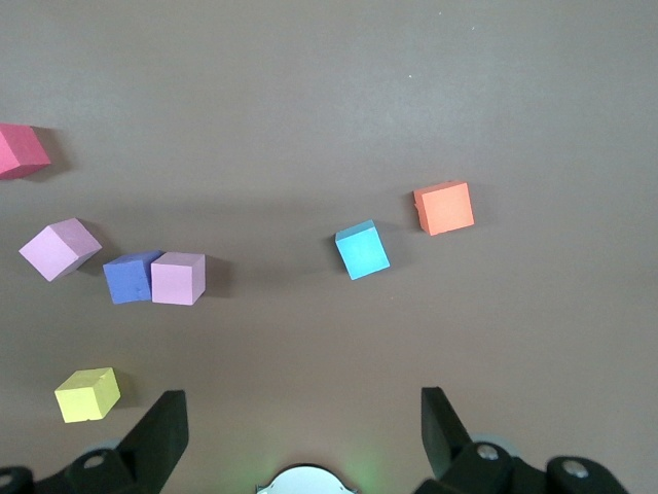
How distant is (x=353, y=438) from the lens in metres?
0.691

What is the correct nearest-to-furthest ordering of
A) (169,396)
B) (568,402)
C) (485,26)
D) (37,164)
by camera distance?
(169,396), (485,26), (37,164), (568,402)

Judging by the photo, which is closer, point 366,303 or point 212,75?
point 212,75

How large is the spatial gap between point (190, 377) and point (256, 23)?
1.830ft

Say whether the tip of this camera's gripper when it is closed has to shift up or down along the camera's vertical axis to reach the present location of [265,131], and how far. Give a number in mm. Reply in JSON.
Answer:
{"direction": "up", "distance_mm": 228}

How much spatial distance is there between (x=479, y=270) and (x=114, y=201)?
1.863ft

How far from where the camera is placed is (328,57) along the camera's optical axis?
0.543 metres

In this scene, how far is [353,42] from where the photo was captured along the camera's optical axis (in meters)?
0.538

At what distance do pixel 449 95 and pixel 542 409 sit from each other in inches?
20.97

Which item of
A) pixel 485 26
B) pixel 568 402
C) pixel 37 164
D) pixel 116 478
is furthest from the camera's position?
pixel 568 402

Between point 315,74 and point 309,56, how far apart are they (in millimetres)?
25

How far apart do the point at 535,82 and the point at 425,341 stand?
1.348 feet

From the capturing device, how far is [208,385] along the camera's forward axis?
674mm

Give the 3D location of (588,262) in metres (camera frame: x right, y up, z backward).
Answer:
(0.392, -0.022, -0.602)

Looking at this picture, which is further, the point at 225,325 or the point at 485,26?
the point at 225,325

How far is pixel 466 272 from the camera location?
2.006ft

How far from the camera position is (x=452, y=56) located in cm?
53.8

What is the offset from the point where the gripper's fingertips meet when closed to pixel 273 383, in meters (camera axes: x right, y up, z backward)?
(-0.086, -0.167, -0.505)

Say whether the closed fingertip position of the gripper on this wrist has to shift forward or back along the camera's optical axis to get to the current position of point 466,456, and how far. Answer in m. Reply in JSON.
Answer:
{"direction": "back", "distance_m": 0.059}

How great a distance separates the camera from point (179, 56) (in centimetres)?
54.8

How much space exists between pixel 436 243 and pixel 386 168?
0.137 metres

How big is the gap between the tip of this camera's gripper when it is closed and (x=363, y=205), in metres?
0.448

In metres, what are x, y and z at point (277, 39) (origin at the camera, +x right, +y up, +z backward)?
(-0.074, 0.285, -0.540)

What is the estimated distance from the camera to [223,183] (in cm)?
59.0

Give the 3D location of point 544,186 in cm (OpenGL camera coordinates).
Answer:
(31.0, 9.0, -57.6)

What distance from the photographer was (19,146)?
1.772 ft

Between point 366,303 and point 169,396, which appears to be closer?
point 169,396
